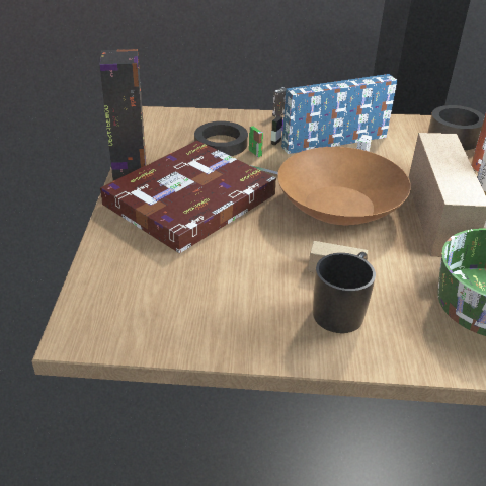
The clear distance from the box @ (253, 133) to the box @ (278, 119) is 43 mm.
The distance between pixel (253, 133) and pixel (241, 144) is 35 mm.
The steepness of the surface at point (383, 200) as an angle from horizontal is 39°.
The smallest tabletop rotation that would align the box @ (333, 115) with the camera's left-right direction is 20°.
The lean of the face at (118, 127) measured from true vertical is 0°.
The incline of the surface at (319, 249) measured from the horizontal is 2°.
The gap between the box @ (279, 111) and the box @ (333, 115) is 121 mm.
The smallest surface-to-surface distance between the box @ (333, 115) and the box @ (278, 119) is 13 mm.
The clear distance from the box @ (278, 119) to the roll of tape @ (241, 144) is 47 mm.
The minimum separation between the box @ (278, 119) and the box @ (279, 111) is 97 mm.
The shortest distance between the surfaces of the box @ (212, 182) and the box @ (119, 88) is 7 mm.
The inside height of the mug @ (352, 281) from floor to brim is 79 mm.
